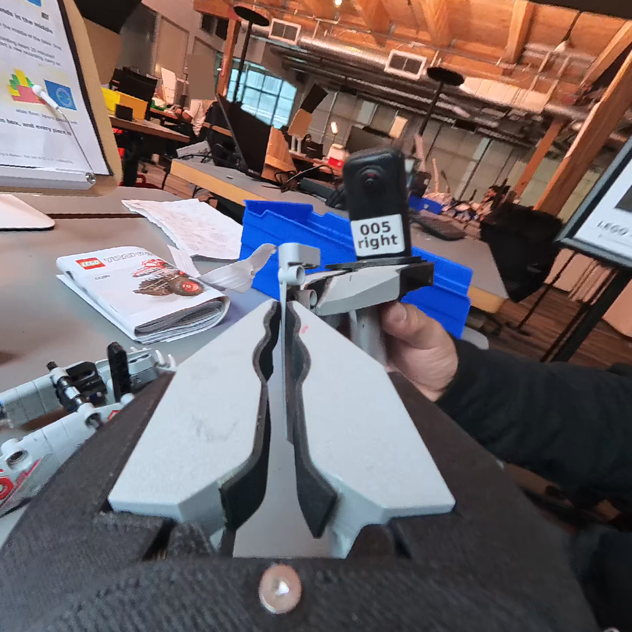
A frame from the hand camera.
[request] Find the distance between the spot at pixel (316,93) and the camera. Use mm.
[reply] 3406 millimeters.
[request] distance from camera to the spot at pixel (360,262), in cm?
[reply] Its depth is about 26.4 centimeters.
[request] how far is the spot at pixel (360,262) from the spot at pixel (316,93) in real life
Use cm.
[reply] Close to 369.9 centimeters.
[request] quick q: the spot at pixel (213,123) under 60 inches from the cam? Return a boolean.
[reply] False
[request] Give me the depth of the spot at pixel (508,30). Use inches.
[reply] The spot at pixel (508,30) sits about 210.9 inches away.
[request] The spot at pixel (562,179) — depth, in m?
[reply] It's about 3.334 meters away.
